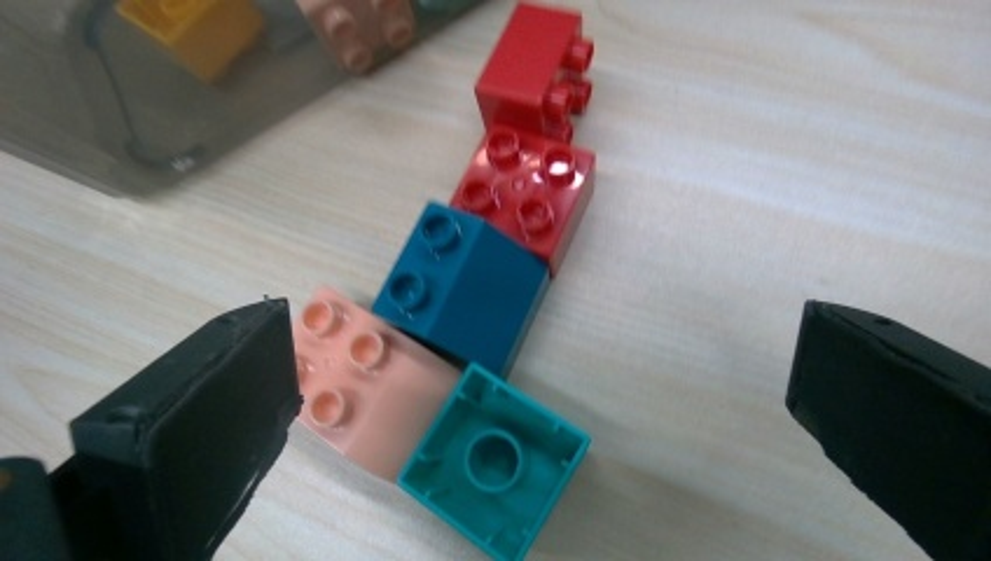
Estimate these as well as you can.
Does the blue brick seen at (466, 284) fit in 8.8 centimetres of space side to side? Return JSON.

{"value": true}

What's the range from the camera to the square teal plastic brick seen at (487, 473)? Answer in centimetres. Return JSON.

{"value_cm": 11.5}

